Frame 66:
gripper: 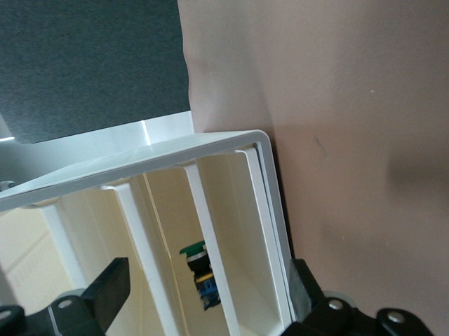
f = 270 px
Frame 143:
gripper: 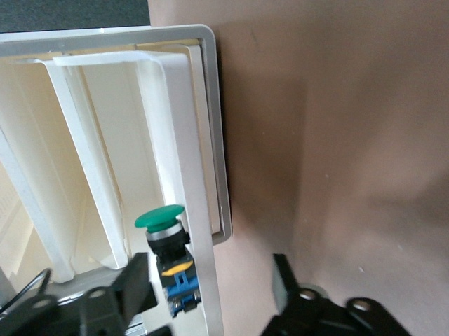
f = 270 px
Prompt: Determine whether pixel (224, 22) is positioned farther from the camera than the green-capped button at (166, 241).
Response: yes

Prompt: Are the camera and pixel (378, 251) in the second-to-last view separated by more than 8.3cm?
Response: yes

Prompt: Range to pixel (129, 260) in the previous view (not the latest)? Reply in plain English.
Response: Its depth is about 42.7cm.

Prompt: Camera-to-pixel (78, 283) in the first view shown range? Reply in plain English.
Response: It's 25.4cm away.

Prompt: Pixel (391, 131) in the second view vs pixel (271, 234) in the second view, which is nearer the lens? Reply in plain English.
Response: Pixel (391, 131) in the second view is in front.

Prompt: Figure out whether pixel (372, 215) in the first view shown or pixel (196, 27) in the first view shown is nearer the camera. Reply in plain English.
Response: Pixel (372, 215) in the first view shown, by the look of it.

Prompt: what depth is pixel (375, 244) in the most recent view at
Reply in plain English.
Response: About 14.7cm from the camera.

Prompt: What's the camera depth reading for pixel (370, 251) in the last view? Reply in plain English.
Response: Somewhere near 15.2cm.

